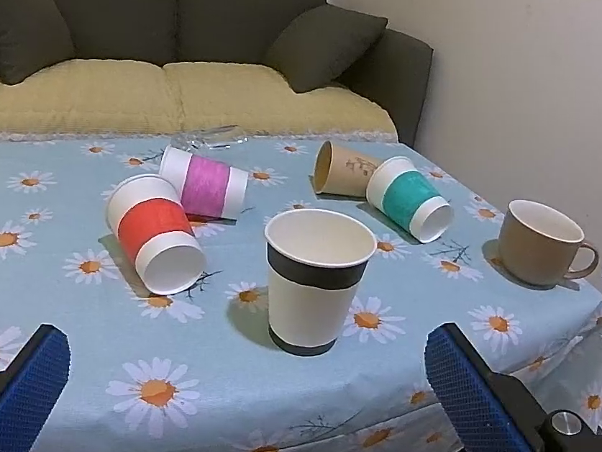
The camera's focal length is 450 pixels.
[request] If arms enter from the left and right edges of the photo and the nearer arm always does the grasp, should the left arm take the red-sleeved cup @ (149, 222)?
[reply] yes
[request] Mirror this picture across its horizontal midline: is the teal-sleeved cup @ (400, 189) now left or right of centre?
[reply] right
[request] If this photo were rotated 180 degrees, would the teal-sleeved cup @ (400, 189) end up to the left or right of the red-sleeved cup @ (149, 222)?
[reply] left
